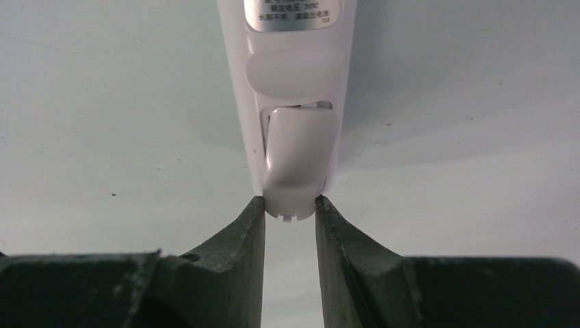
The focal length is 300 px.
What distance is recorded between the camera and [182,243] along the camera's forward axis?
8.54 inches

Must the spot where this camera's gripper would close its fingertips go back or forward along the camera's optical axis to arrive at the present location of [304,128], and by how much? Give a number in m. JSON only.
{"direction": "back", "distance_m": 0.032}

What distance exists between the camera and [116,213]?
0.578 feet

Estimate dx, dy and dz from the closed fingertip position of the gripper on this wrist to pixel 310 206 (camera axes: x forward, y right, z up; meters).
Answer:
(-0.004, 0.010, -0.003)

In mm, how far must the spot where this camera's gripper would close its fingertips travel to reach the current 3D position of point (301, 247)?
122

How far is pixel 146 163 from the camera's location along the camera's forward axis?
148mm

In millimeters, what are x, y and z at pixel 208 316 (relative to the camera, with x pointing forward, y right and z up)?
(52, -15, -27)

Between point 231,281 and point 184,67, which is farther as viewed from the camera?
point 184,67

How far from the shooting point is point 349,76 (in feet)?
0.420

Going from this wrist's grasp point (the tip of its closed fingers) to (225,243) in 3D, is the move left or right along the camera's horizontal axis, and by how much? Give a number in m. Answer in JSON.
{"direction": "left", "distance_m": 0.018}

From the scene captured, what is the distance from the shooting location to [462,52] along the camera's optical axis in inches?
5.04

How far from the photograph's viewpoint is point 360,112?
145mm

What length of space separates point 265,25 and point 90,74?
70mm

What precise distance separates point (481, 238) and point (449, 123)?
0.218 m

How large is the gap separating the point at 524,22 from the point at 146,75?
15.6 centimetres

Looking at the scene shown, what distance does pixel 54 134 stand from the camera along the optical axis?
0.413ft

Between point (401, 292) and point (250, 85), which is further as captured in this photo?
point (250, 85)

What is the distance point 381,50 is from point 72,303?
12.5cm

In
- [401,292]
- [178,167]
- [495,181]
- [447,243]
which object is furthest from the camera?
[447,243]

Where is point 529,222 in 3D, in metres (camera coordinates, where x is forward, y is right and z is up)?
(0.303, 0.246, -0.059)

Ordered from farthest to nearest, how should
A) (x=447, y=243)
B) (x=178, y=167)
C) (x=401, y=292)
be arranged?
1. (x=447, y=243)
2. (x=178, y=167)
3. (x=401, y=292)

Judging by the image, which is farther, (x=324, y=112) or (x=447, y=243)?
(x=447, y=243)

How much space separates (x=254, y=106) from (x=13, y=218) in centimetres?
16.0

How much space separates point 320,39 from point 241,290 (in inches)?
3.01

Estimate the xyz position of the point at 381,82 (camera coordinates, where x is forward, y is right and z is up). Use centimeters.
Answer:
(13.3, 4.1, 3.8)

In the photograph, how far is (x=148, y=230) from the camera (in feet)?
0.644

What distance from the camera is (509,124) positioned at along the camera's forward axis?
172 millimetres
